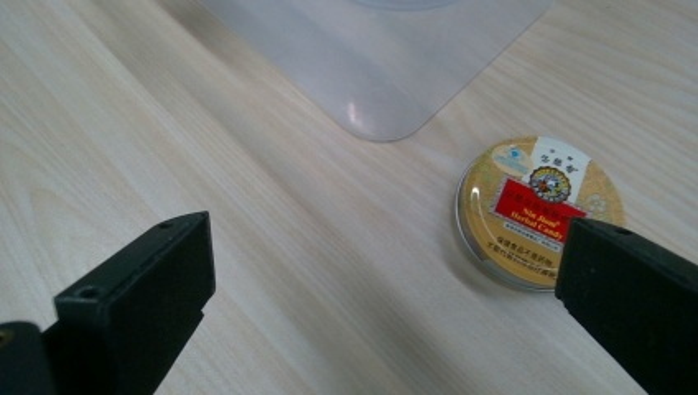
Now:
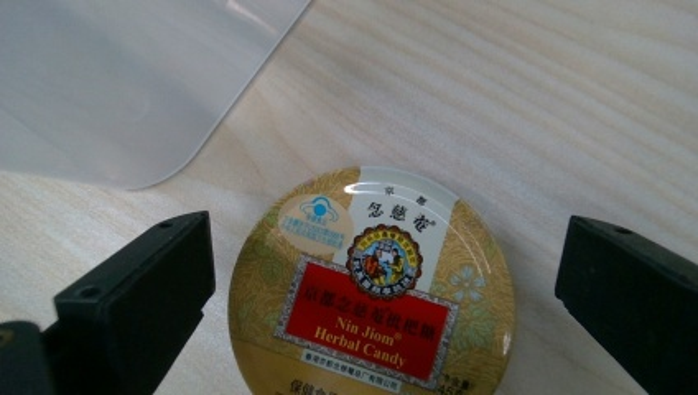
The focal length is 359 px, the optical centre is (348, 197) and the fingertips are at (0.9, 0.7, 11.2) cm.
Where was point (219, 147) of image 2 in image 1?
[432, 127]
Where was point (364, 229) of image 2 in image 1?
[538, 167]
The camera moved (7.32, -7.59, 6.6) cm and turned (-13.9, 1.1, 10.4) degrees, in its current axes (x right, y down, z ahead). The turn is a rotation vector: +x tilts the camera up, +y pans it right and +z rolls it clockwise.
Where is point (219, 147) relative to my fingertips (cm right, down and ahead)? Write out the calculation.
Same point in image 1: (432, 127)
Lens distortion: small
Corrected for the turn = (432, 127) rotated by (13.9, -1.1, -10.4) degrees = (408, 16)
Shift in x = 408 - 219 = 189 px
Pixels from centre = 408 - 348 = 60 px
Depth = (focal length * move right - pixels from centre * move ahead) / shift = (359 * 7.32 - 60 * 6.6) / 189 = (2627.88 - 396) / 189 = 2231.88 / 189 = 11.8 cm
Right of the camera = (x - centre x) * depth / focal length = (219 - 348) * 11.8 / 359 = -4.2 cm
Down from the camera = (y - centre y) * depth / focal length = (147 - 197) * 11.8 / 359 = -1.6 cm
Offset = (right, down, depth) - fingertips = (-4.2, -1.6, 11.8) - (0.9, 0.7, 11.2) = (-5.1, -2.3, 0.6) cm
Is that point where the fingertips would close? no
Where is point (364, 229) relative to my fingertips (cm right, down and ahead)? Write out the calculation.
Same point in image 1: (538, 167)
Lens distortion: small
Corrected for the turn = (538, 167) rotated by (13.9, -1.1, -10.4) degrees = (524, 41)
Shift in y = 41 - 229 = -188 px
Pixels from centre = 41 - 197 = -156 px
Depth = (focal length * move down - pixels from centre * move ahead) / shift = (359 * (-7.59) - (-156) * 6.6) / (-188) = (-2724.81 - (-1029.6)) / (-188) = -1695.21 / (-188) = 9.0 cm
Right of the camera = (x - centre x) * depth / focal length = (364 - 348) * 9.0 / 359 = 0.4 cm
Down from the camera = (y - centre y) * depth / focal length = (229 - 197) * 9.0 / 359 = 0.8 cm
Offset = (right, down, depth) - fingertips = (0.4, 0.8, 9.0) - (0.9, 0.7, 11.2) = (-0.5, 0.1, -2.2) cm
Is that point where the fingertips would close? yes
